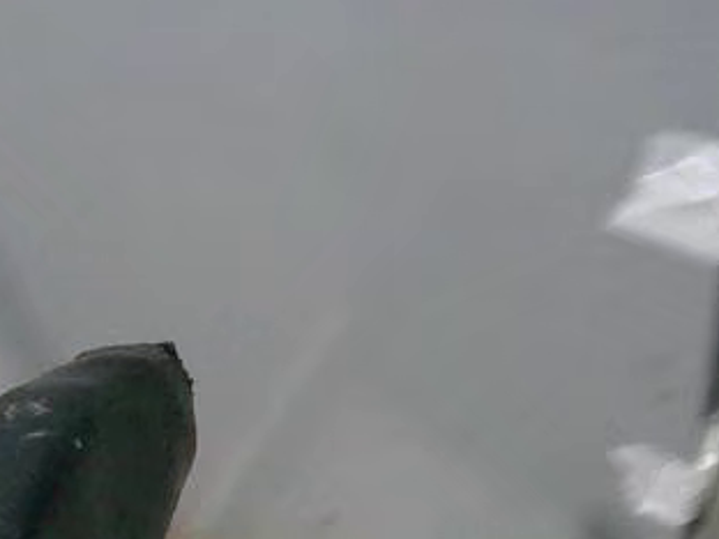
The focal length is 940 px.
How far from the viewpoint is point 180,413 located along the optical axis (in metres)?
0.102

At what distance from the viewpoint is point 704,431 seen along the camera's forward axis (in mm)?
299

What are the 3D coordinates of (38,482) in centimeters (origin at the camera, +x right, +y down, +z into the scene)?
(-2.3, 1.6, 6.9)

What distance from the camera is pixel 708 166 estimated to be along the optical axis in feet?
0.773

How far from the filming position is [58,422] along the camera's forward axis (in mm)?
76

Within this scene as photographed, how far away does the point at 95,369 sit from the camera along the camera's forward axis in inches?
3.46

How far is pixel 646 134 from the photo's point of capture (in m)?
0.241

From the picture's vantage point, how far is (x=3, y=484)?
0.069 m

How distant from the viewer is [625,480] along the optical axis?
0.340 m

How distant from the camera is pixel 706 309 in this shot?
0.879 feet
